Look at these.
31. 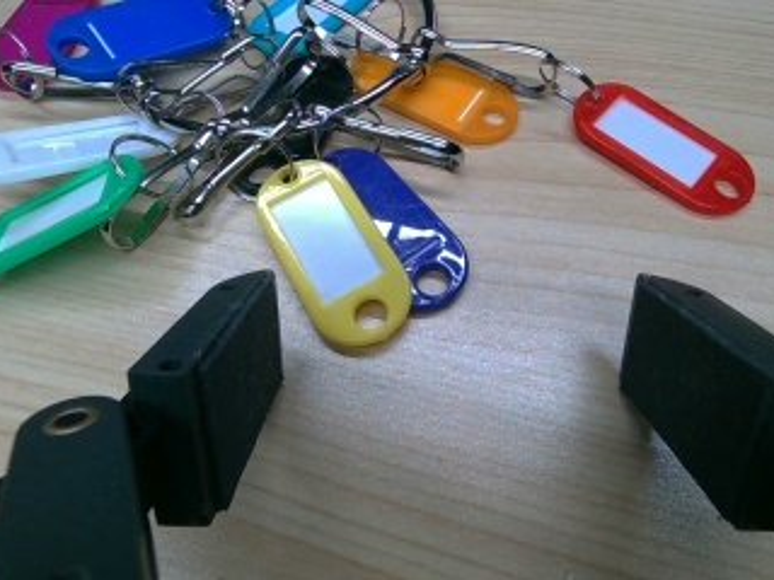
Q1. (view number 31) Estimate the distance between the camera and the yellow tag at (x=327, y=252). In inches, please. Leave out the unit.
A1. 4.4

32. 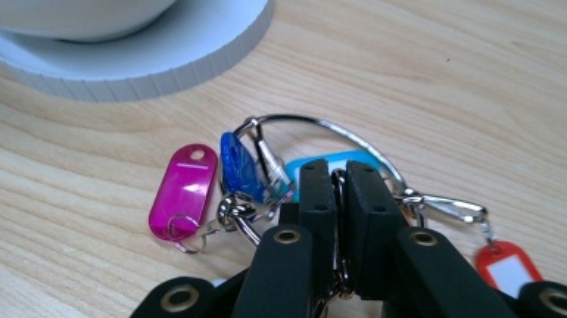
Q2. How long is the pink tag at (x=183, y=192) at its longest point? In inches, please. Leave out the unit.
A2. 1.7

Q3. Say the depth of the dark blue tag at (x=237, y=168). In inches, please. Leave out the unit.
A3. 4.8

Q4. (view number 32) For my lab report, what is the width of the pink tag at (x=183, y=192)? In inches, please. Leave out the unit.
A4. 0.9

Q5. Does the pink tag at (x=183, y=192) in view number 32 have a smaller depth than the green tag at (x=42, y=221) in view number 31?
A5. no

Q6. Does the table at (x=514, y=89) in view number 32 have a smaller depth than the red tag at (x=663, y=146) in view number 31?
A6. no

